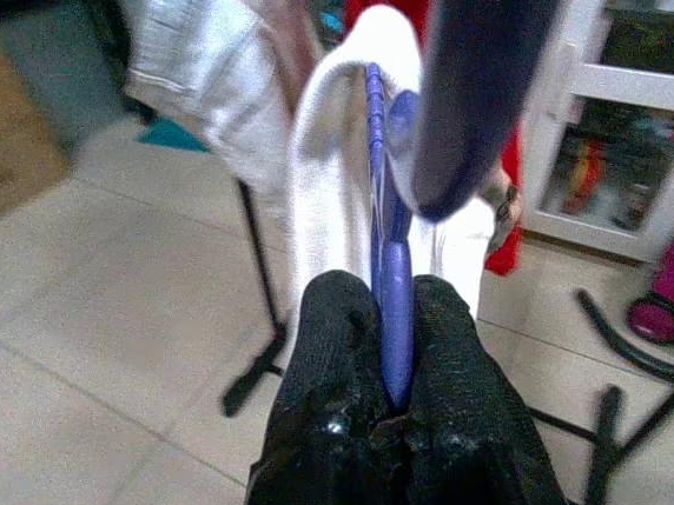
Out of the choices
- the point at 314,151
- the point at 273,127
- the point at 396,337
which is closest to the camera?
the point at 396,337

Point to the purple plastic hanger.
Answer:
[385,206]

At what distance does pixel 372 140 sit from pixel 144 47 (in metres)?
0.373

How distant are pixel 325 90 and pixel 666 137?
3.518 ft

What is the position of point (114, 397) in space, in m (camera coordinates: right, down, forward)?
(-0.457, 0.298, 0.991)

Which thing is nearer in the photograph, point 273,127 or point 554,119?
point 273,127

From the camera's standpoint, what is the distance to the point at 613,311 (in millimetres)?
1103

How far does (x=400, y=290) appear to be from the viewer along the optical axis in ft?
0.249

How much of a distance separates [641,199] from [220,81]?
3.385 feet

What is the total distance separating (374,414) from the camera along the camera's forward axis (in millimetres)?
65

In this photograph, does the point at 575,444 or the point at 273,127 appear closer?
the point at 273,127

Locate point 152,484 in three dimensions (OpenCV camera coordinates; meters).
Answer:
(-0.333, 0.419, 0.865)

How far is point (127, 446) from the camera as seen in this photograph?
916 millimetres

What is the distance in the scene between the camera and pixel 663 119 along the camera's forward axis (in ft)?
3.108

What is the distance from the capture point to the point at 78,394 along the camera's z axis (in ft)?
3.283

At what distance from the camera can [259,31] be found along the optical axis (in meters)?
0.390

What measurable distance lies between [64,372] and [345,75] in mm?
1115

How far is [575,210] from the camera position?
1191mm
